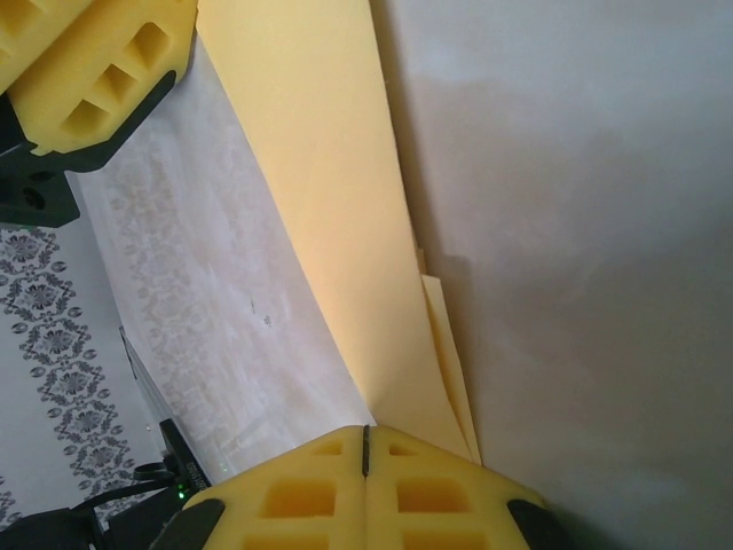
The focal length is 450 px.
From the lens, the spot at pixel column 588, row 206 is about 4.7 centimeters away.
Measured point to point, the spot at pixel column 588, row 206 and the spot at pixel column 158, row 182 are 18.5 centimeters apart.
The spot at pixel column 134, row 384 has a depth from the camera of 60.3 centimeters.
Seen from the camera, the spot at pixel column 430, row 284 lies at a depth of 6.9 centimeters.
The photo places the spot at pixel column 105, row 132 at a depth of 11.3 centimeters.
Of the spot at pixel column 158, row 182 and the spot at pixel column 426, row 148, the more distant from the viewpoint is the spot at pixel column 158, row 182.
